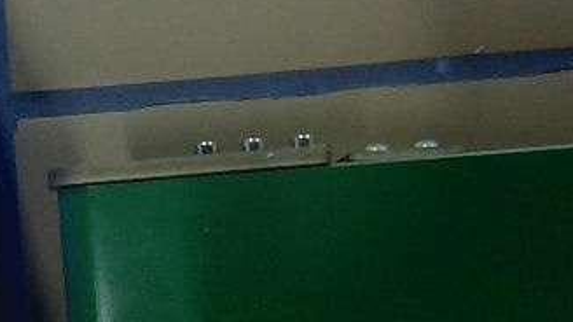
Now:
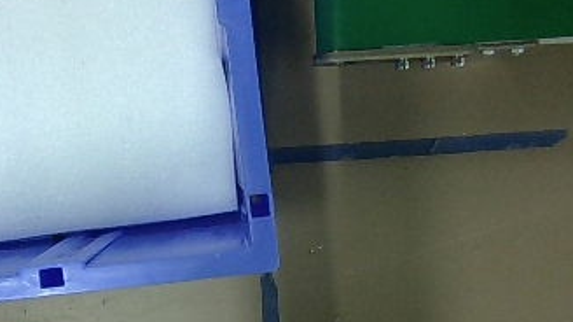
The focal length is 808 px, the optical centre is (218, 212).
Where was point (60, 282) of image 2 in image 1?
out of view
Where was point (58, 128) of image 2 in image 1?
out of view
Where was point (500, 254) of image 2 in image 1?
out of view
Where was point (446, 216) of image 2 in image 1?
out of view
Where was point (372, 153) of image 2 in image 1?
out of view
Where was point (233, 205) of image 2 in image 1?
out of view
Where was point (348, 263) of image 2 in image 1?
out of view
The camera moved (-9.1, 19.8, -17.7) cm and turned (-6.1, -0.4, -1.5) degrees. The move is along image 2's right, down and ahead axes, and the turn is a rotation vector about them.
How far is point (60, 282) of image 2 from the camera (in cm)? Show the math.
Match in image 1: out of view, so can't triangulate
Depth by eye ~ 35.1 cm
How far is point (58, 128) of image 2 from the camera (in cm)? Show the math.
Match in image 1: out of view, so can't triangulate
Depth by eye ~ 45.2 cm
